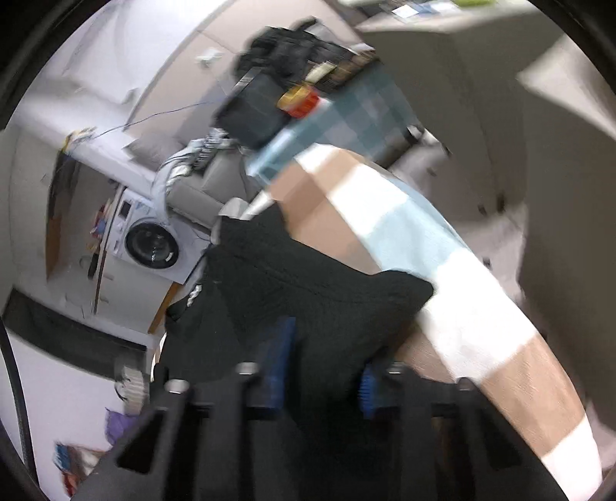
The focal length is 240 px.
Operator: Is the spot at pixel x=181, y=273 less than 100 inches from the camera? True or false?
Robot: true
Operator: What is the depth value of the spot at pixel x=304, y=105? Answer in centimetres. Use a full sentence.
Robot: From where the picture was taken, the spot at pixel x=304, y=105 is about 54.4 centimetres away.
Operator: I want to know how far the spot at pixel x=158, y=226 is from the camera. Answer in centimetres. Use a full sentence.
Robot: From the viewpoint of this photo, the spot at pixel x=158, y=226 is 148.1 centimetres away.
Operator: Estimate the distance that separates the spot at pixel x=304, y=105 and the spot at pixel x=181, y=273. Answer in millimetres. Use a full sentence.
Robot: In the real scene, the spot at pixel x=304, y=105 and the spot at pixel x=181, y=273 are separated by 1884 millimetres, point to point.
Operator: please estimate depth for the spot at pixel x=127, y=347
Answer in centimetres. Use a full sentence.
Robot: Seen from the camera, the spot at pixel x=127, y=347 lies at a depth of 217.8 centimetres.
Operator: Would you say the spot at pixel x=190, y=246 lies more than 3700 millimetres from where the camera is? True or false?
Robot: false
